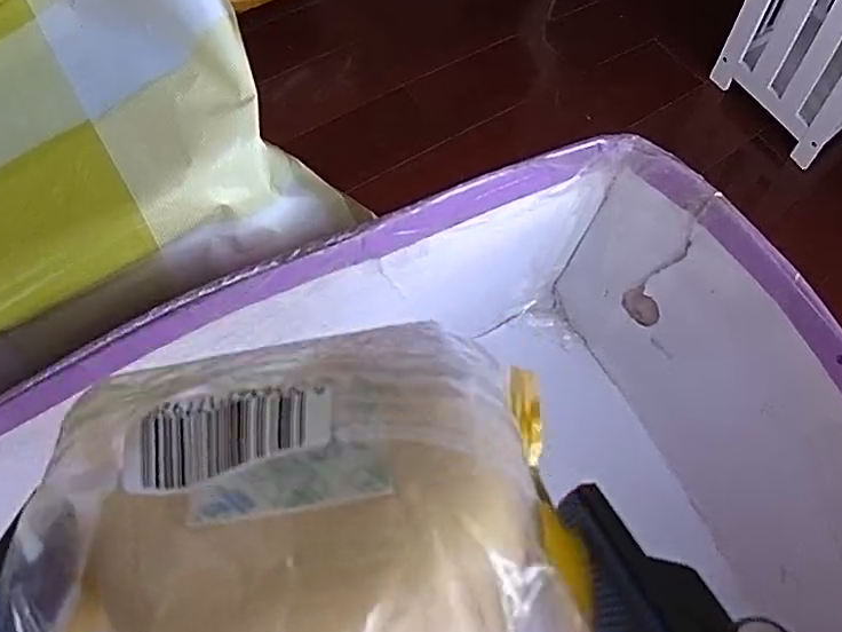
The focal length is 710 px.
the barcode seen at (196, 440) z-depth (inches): 3.5
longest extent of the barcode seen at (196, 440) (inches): 1.1
